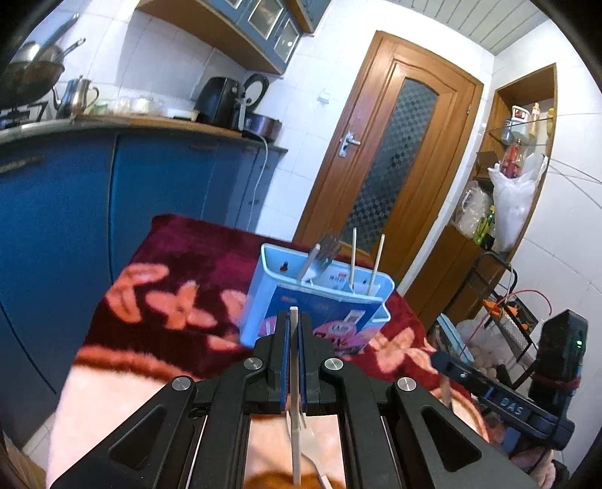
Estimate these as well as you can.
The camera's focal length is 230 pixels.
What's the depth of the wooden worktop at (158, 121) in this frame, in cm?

The wooden worktop at (158, 121) sits about 45.1 cm away.

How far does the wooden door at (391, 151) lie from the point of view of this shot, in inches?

51.2 in or so.

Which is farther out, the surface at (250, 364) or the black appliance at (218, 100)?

The black appliance at (218, 100), it's more distant.

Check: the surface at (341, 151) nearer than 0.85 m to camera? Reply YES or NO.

NO

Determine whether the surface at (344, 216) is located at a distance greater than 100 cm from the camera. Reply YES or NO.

YES

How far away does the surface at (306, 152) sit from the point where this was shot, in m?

1.456 m, roughly.

